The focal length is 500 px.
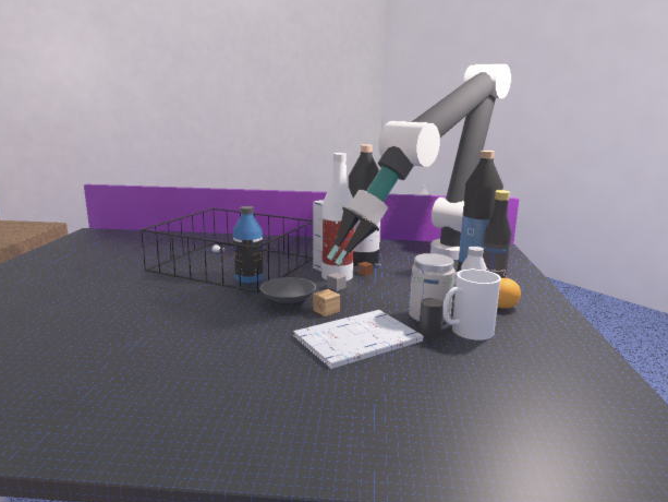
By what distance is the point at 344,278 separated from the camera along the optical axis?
115.4 cm

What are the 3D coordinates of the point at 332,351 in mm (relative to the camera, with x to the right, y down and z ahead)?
(-2, 171, 846)

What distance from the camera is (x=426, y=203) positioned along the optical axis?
1.59 meters

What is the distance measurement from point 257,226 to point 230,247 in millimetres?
323

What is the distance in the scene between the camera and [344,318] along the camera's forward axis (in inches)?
39.49

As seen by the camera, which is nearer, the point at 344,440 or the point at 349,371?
the point at 344,440

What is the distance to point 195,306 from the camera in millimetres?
1049

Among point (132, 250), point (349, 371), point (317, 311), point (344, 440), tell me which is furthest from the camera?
point (132, 250)

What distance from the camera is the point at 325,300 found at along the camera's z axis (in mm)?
996

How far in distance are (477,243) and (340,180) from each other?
1.192 feet

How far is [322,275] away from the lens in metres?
1.24

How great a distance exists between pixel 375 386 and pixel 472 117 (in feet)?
2.88

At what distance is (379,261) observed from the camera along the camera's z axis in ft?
4.46

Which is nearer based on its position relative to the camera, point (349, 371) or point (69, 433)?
point (69, 433)

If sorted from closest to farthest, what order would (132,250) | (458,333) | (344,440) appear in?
(344,440)
(458,333)
(132,250)

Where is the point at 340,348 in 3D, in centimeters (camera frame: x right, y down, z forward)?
(1.1, 16.8, 85.7)

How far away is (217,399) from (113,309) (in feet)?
1.39

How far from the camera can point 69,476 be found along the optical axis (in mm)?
576

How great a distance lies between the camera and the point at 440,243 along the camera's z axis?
140.9 centimetres

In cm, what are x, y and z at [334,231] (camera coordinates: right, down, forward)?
(0.0, -4.5, 116.8)

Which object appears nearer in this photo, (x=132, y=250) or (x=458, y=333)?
(x=458, y=333)

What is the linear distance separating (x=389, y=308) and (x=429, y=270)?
0.495 feet

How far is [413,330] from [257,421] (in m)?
0.37
